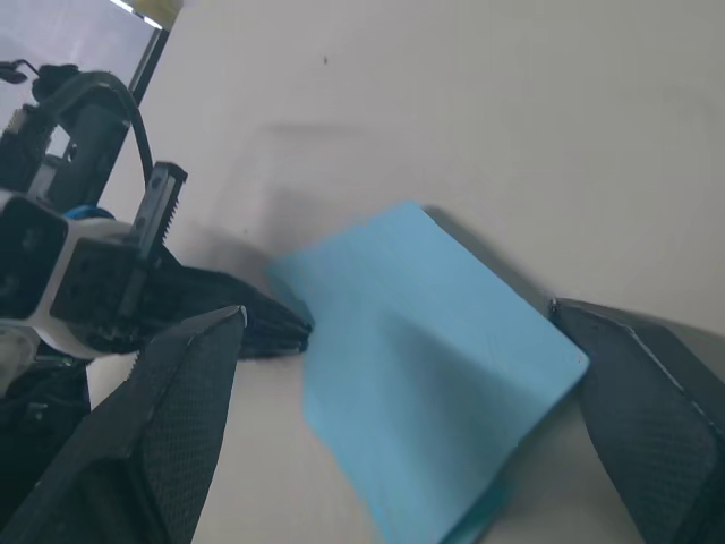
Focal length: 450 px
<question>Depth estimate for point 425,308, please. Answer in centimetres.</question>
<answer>Its depth is about 12.2 centimetres.</answer>
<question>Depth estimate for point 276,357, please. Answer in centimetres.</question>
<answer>Its depth is about 18.5 centimetres.</answer>
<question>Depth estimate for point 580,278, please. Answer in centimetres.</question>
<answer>Its depth is about 10.4 centimetres.</answer>
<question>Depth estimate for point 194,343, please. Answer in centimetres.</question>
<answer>Its depth is about 7.2 centimetres.</answer>
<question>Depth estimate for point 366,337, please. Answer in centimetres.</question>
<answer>Its depth is about 13.7 centimetres.</answer>
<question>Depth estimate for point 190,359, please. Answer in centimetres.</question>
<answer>Its depth is about 7.0 centimetres.</answer>
